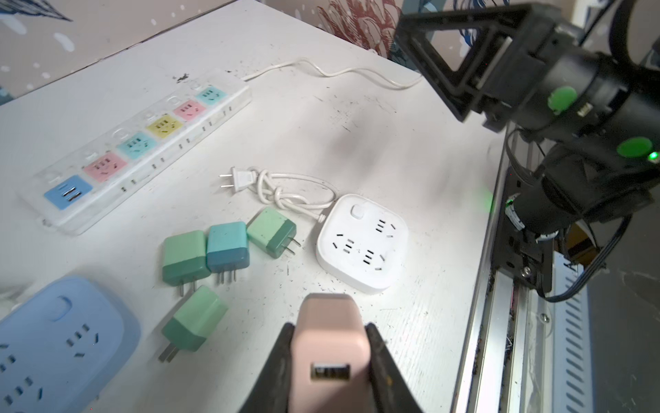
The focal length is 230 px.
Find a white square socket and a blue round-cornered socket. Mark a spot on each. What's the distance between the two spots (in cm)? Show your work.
White square socket: at (363, 243), depth ≈ 27.1 cm
Blue round-cornered socket: at (60, 340), depth ≈ 19.5 cm
Difference in the image plane ≈ 27.4 cm
Depth difference = 27.1 - 19.5 = 7.6 cm
Straight-line distance = √(difference in the image plane² + depth difference²) = √(27.4² + 7.6²) = 28.4 cm
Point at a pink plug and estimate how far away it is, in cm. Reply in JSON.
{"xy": [328, 343], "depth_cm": 7.7}
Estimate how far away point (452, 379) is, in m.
0.24
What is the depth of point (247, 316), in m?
0.25
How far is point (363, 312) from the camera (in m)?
0.26
